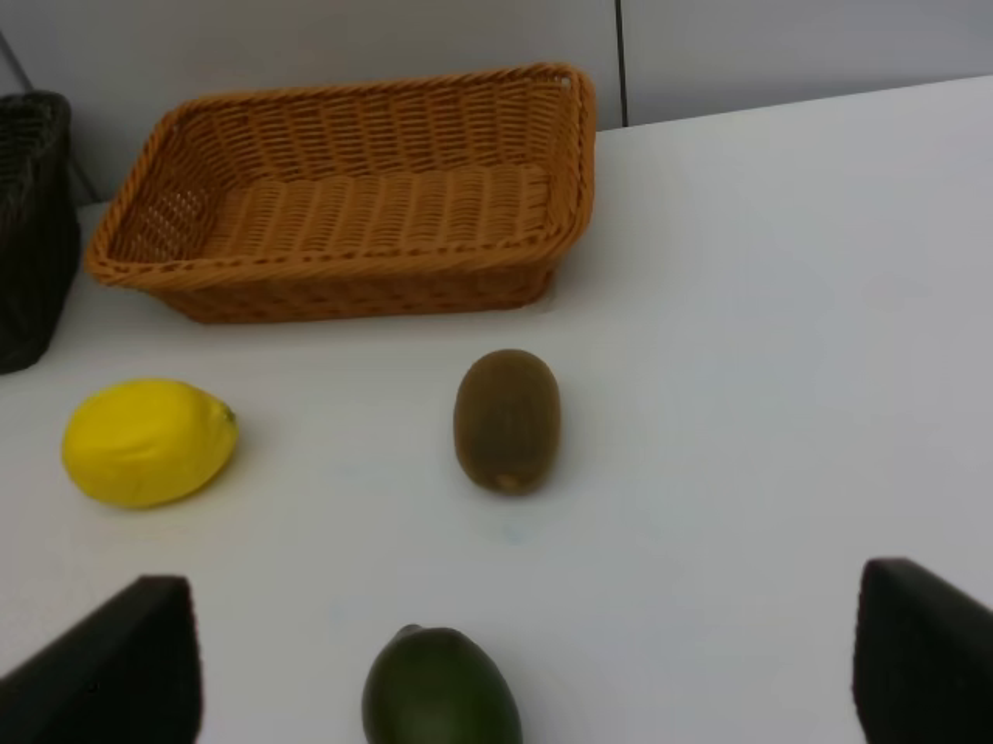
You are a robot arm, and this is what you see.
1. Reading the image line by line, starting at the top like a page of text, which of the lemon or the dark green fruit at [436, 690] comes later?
the dark green fruit
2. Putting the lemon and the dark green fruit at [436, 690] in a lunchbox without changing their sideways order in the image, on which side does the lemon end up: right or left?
left
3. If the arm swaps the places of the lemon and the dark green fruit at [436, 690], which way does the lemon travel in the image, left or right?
right
